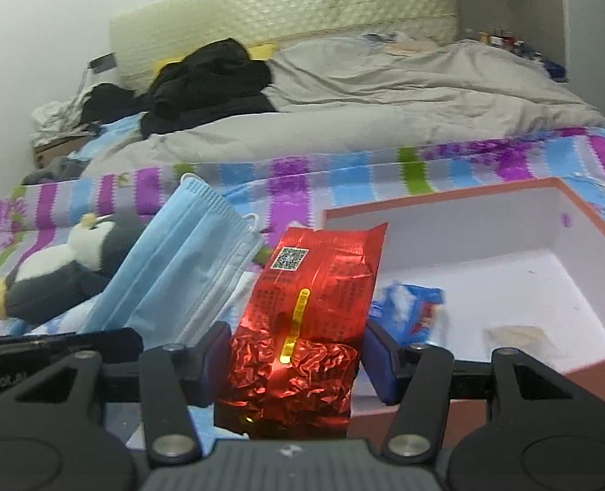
(1) Checking: how far is the spot at column 61, row 26 from the spot at column 486, row 131?
1. 225 cm
2. 115 cm
Solution: 1
(2) What distance separates the spot at column 81, row 166 from the camera?
1. 113 cm
2. 162 cm
Solution: 1
(3) Please determine whether the spot at column 190, row 319 is closer to the camera than the spot at column 61, row 26.
1. No
2. Yes
Solution: 2
(4) Which one is more in the foreground, the spot at column 486, row 131 or the spot at column 576, row 394?
1. the spot at column 486, row 131
2. the spot at column 576, row 394
Solution: 2
(5) What's the distance from my viewpoint to the spot at column 306, row 18?
1. 85 cm
2. 366 cm
3. 760 cm
4. 176 cm
Solution: 4
(6) So how far away from us is the spot at column 100, row 342 in this picture?
1. 35 cm
2. 8 cm
3. 16 cm
4. 4 cm
Solution: 3
